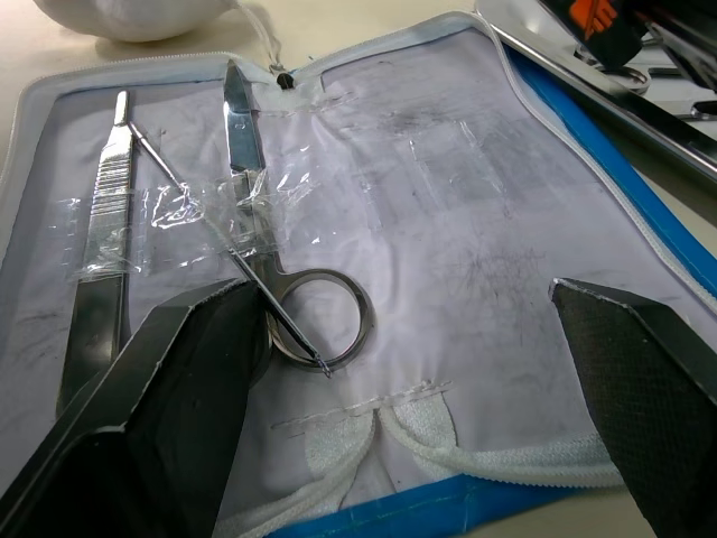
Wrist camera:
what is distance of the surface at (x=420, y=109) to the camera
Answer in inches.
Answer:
Around 5.7 inches
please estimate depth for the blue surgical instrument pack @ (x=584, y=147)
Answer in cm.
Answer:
Around 13.0 centimetres
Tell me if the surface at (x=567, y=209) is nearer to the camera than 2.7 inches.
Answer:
No
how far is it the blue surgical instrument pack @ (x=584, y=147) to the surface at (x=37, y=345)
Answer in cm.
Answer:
Around 15.3 centimetres
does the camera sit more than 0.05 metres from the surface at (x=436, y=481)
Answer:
Yes
